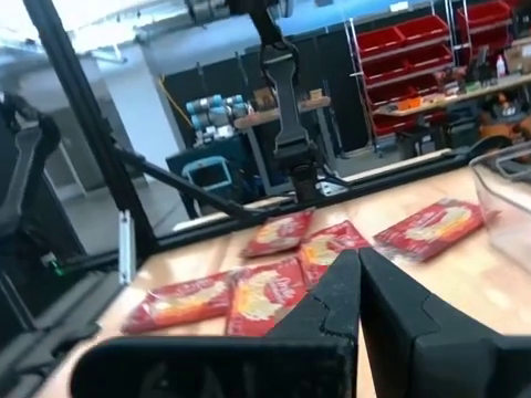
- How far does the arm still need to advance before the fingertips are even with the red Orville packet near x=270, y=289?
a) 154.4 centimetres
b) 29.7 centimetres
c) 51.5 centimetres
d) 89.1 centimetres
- b
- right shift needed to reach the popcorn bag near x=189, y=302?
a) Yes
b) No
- b
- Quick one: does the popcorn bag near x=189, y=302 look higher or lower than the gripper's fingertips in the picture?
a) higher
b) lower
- b
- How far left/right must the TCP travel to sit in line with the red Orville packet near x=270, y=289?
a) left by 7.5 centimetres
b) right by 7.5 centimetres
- a
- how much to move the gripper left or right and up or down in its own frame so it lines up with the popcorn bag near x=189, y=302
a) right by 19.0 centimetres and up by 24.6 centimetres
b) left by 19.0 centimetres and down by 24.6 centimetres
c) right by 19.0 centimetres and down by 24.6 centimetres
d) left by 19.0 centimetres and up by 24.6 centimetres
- b
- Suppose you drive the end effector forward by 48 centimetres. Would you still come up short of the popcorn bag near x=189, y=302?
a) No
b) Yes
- a
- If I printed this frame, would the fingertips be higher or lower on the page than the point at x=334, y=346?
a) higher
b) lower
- a
